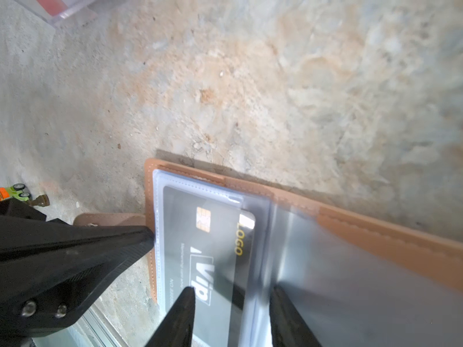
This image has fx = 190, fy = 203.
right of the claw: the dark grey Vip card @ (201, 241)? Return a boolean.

false

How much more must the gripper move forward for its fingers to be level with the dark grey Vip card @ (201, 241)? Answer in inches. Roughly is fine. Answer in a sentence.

Moving straight along its axis, the tool tip reaches the level of the dark grey Vip card @ (201, 241) after 1 inch.

